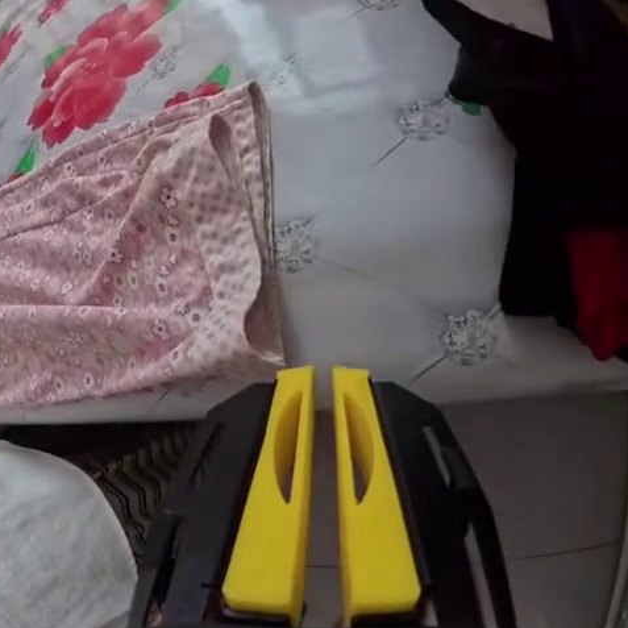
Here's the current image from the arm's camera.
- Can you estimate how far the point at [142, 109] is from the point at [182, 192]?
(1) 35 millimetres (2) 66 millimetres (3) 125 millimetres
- (3)
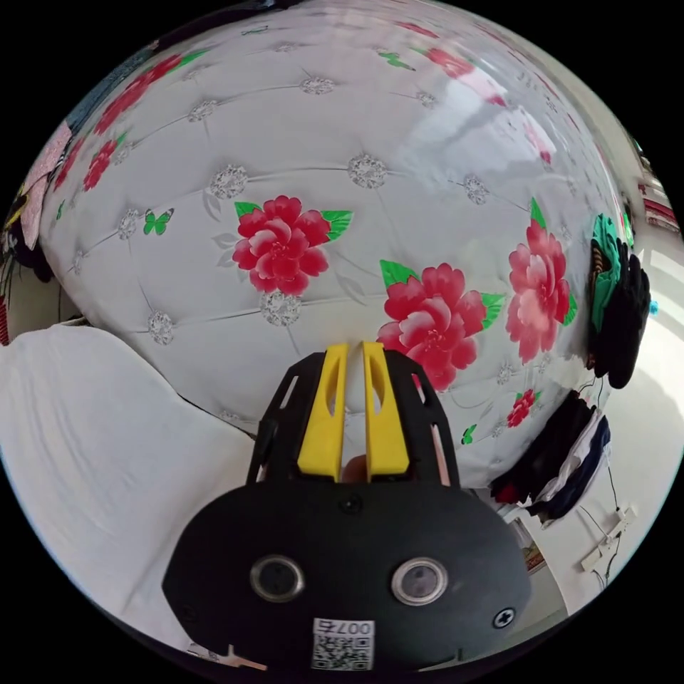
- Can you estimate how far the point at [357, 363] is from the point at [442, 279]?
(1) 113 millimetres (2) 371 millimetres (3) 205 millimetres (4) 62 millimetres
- (1)
